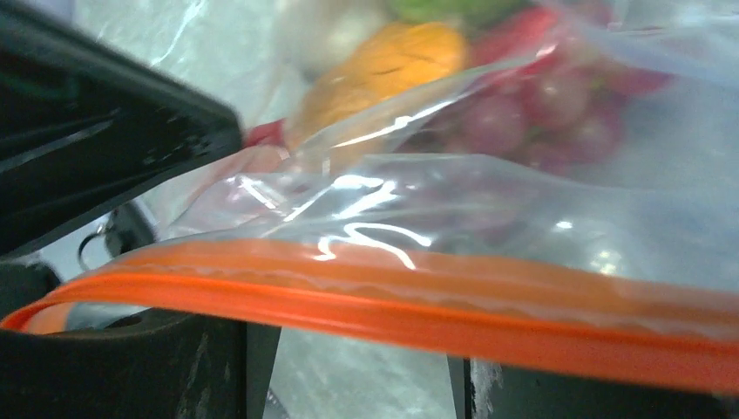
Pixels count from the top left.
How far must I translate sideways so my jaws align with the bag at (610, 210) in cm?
Right by 9.1 cm
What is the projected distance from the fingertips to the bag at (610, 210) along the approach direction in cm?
Roughly 0.6 cm
